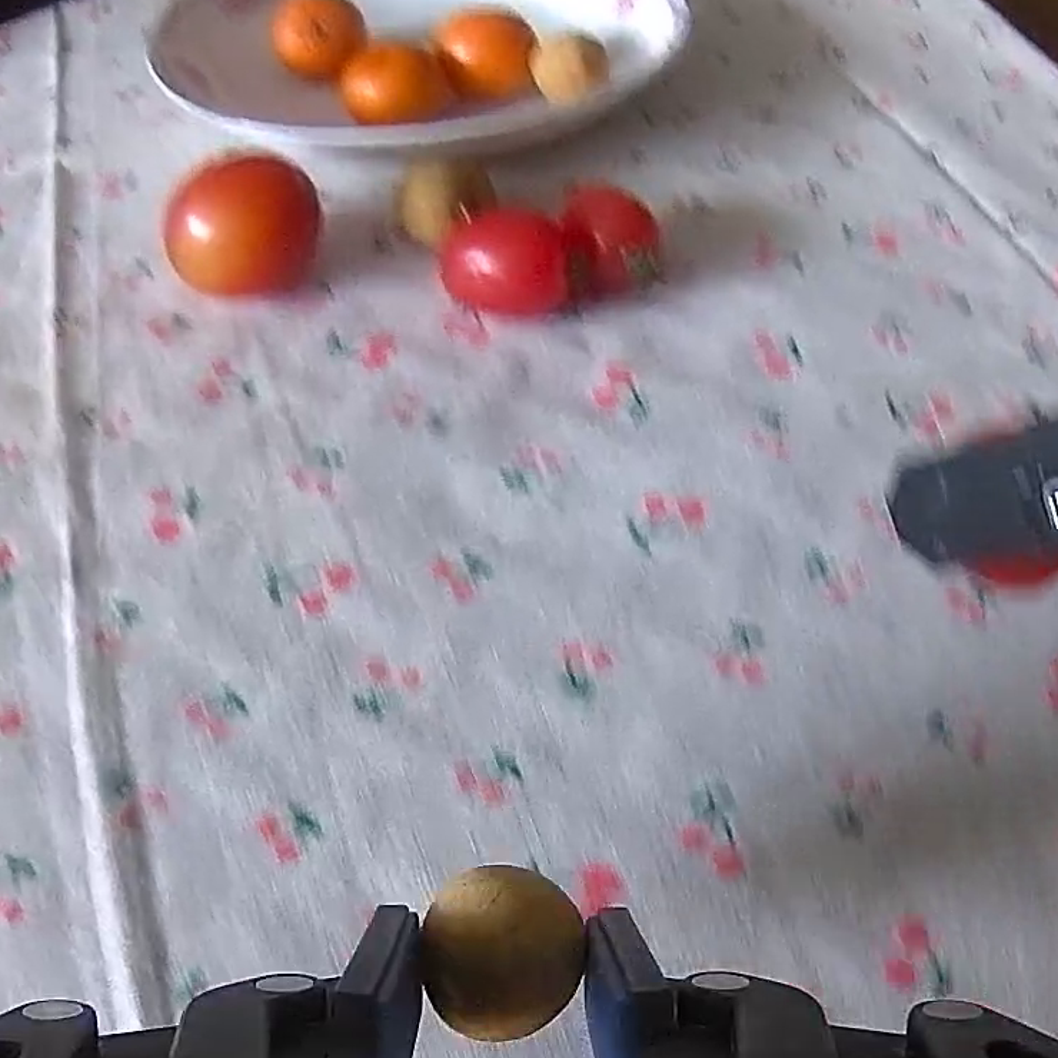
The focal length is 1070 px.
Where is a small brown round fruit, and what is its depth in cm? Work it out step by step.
Location: (502, 971)
Edge pixels: (503, 865), (503, 1041)
Size in the image = 1041 − 865 = 176 px
Actual size ≈ 2.5 cm
Depth = focal length × actual size / size in the image = 1070 × 2.5 / 176 = 15.2 cm
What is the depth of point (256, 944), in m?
0.193
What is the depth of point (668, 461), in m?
0.251
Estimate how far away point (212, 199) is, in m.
0.251
